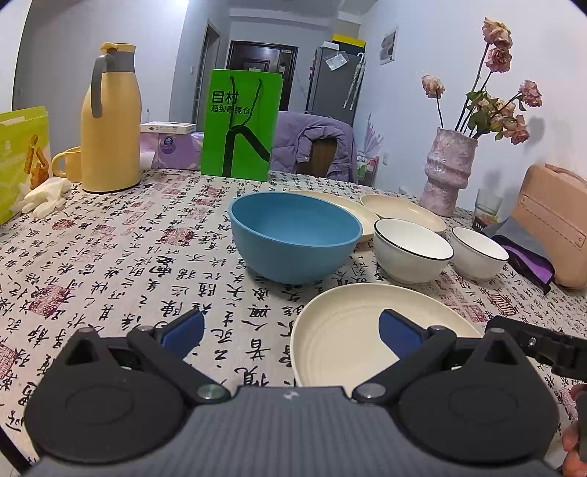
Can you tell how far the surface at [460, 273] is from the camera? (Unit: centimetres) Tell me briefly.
The distance from the camera to the surface at [460, 273] is 40.7 centimetres.
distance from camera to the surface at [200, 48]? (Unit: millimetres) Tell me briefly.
From the viewpoint of this photo, the surface at [200, 48] is 2790 millimetres away.
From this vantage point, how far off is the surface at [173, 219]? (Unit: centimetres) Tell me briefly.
From the lens, the surface at [173, 219] is about 41.6 centimetres away.
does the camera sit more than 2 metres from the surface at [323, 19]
yes
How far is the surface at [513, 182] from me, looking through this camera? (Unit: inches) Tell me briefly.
In this image, the depth of the surface at [513, 182] is roughly 29.1 inches.
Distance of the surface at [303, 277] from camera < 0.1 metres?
no
